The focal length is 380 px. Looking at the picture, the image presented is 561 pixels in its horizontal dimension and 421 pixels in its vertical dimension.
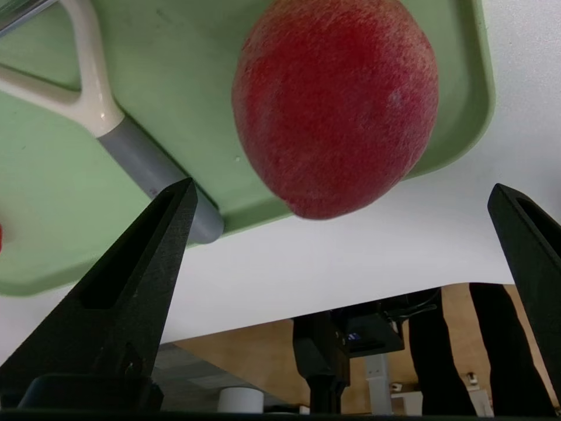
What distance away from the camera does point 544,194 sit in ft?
0.672

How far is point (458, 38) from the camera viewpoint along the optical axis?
14.5cm

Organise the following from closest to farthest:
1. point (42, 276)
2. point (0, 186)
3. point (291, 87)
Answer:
point (291, 87), point (0, 186), point (42, 276)

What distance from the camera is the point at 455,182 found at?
20.4 centimetres

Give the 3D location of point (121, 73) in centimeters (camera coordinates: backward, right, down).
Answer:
(-17.1, -6.9, -6.0)

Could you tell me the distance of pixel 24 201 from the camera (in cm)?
24.4

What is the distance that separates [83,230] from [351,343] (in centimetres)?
36.6

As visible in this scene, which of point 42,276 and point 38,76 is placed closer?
point 38,76

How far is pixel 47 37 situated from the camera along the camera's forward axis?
0.162 meters

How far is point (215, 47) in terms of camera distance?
15.8 centimetres

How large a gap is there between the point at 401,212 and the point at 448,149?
0.056 meters

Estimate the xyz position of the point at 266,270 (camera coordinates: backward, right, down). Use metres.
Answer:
(-0.287, -0.010, 0.045)

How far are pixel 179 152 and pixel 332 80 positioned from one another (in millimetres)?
128

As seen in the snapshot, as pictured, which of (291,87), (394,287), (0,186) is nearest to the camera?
(291,87)

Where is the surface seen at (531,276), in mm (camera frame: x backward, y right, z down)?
(-89, 62, 16)

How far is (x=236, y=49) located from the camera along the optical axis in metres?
0.158

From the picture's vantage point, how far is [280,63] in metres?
0.096

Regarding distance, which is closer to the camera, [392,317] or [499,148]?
[499,148]

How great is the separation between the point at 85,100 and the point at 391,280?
0.749 ft

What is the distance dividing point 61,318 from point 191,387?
318.1 cm

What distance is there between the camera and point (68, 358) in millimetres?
65

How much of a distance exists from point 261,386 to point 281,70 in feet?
9.722

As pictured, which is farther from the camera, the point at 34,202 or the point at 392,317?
the point at 392,317
